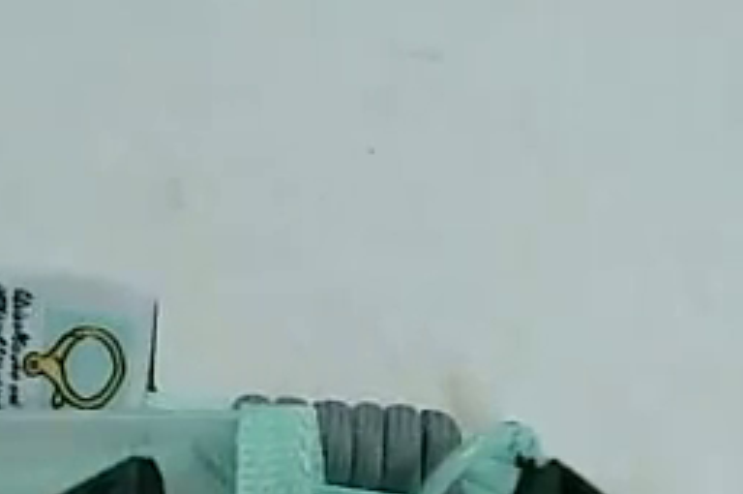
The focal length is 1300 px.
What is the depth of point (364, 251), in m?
0.229
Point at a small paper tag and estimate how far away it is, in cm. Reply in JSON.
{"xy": [68, 338], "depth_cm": 20.2}
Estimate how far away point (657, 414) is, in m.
0.208
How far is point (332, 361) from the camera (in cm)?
21.8
